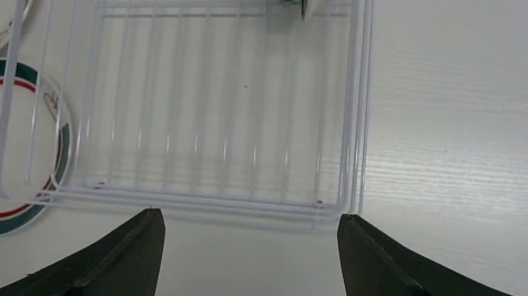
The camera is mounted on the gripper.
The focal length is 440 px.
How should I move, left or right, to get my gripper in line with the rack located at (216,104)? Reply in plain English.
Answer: Easy: left.
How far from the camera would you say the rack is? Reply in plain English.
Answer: About 45.3cm from the camera.
